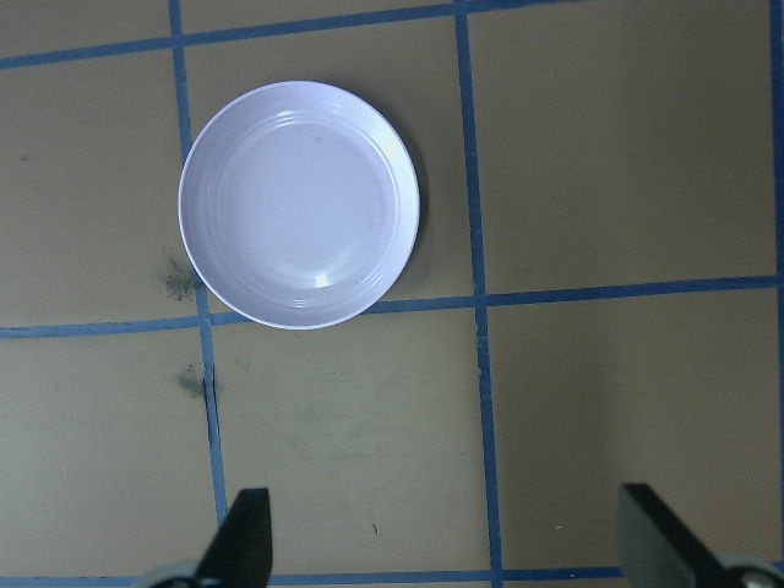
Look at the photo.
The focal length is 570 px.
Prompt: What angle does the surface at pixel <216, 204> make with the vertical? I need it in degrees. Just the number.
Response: 63

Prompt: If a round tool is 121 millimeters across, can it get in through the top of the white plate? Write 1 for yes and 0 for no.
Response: 1

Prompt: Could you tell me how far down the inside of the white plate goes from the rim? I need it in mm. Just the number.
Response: 23

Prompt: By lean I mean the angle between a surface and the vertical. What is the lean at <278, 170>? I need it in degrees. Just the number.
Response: 87

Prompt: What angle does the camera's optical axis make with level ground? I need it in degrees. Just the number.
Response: 83

